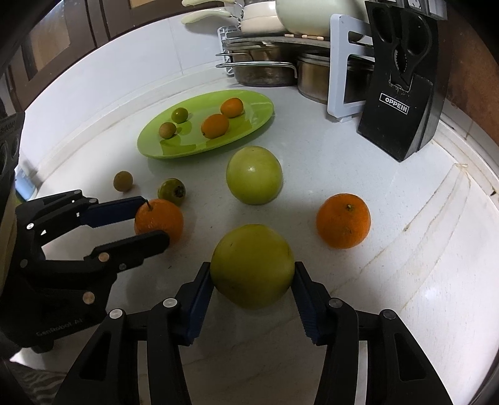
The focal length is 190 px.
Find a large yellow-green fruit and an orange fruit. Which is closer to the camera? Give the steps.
Large yellow-green fruit: at (252, 269), depth ≈ 9.4 cm
Orange fruit: at (343, 218), depth ≈ 11.8 cm
Compare the depths: 9.4 < 11.8
Closer to the camera: large yellow-green fruit
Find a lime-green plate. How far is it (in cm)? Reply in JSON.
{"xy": [189, 141], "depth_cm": 24.8}
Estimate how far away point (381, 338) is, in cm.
5.0
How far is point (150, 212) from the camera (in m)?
0.127
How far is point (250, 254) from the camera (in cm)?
9.7
